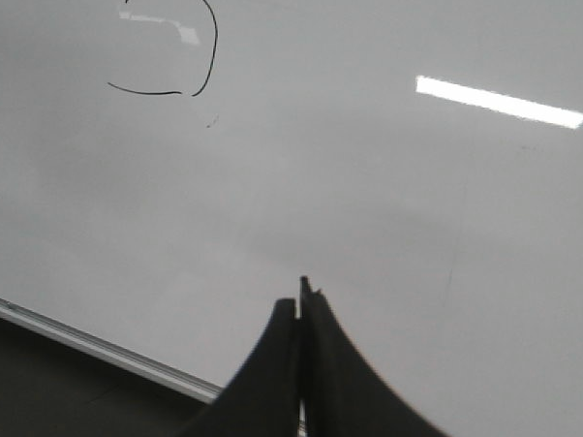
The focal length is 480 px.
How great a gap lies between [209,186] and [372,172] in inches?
4.95

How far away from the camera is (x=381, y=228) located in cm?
33.8

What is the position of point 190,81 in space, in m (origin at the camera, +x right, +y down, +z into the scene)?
(-0.076, -0.103, 0.358)

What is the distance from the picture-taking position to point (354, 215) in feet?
1.12

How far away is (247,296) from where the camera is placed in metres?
0.38

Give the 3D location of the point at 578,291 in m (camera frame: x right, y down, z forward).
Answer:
(0.184, 0.046, 0.309)

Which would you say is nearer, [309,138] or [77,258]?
[309,138]

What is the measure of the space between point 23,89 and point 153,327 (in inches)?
8.94

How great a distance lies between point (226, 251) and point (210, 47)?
0.504ft

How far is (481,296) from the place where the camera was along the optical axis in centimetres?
32.7

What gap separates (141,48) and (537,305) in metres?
0.34

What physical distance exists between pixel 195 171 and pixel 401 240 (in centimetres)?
16.5

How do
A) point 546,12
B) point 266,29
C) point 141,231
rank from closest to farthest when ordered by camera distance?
1. point 546,12
2. point 266,29
3. point 141,231

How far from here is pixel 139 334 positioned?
0.42 meters

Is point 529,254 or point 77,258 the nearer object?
point 529,254

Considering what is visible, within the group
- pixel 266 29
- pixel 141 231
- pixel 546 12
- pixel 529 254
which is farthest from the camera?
pixel 141 231

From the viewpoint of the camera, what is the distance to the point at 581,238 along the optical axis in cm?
30.3

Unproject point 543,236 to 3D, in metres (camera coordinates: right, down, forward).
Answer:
(0.162, 0.012, 0.309)

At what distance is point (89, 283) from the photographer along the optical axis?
42.0 centimetres

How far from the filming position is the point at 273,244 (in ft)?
1.19

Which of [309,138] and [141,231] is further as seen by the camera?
[141,231]

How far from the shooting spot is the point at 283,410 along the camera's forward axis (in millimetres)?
70

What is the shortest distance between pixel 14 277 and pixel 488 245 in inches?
15.97
